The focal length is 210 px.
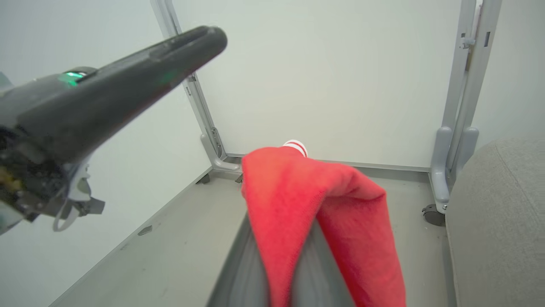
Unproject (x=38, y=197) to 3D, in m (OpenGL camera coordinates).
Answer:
(-0.103, -0.020, -0.087)

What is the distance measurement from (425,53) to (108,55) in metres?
0.945

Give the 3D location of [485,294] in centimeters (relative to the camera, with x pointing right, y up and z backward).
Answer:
(29.3, -19.2, -26.4)

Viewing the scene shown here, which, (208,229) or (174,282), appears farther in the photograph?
(208,229)

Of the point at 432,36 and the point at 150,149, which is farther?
the point at 150,149

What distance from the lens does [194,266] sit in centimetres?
67.2

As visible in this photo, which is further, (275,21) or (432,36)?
(275,21)

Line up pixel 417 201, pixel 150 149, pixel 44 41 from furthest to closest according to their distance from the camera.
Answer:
pixel 150 149
pixel 417 201
pixel 44 41

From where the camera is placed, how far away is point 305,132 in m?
0.872

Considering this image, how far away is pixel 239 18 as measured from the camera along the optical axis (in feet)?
2.452

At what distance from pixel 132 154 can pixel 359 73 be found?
817 mm

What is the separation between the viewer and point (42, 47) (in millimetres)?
494

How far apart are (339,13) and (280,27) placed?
196 millimetres

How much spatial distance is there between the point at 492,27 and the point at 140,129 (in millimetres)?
1077

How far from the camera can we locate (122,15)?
650 mm

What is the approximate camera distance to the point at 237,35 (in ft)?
2.567

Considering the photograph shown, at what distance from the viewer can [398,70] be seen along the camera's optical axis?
2.040 feet

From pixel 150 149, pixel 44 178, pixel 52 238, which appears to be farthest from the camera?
pixel 150 149

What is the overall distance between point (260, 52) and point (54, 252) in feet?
2.945

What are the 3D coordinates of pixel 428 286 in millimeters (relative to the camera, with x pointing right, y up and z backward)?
(375, -318, -479)

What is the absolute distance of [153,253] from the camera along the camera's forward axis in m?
0.755

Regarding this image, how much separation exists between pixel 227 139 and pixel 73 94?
1.030 metres

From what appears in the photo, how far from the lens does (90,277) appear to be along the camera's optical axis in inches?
28.15
